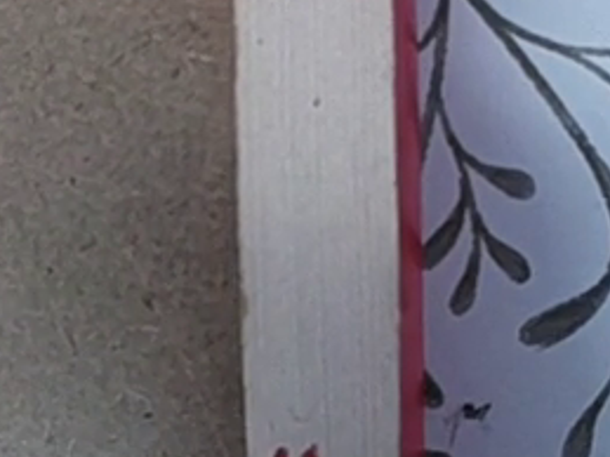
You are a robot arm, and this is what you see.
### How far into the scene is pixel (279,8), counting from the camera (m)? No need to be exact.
It's 0.07 m away.

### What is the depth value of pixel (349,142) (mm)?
I'd say 73 mm.

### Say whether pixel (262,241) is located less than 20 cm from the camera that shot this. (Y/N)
Y

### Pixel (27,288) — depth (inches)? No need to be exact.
Depth: 4 in.

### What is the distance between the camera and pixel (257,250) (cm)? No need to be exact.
It's roughly 8 cm from the lens.

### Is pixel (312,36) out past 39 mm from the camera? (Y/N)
Y

